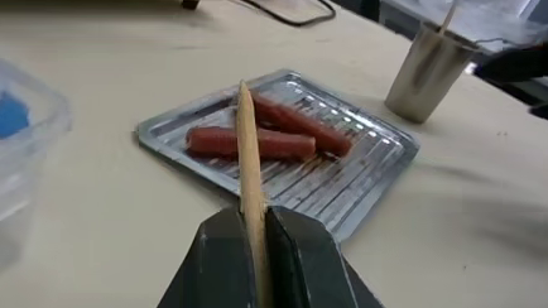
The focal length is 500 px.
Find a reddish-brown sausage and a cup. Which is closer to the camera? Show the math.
Reddish-brown sausage: pixel (212, 142), depth: about 30.4 cm
Cup: pixel (437, 59), depth: about 47.8 cm
Comparison: 30.4 < 47.8
Closer: reddish-brown sausage
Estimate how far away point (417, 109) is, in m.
0.51
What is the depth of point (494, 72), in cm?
43.0
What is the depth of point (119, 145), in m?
0.29
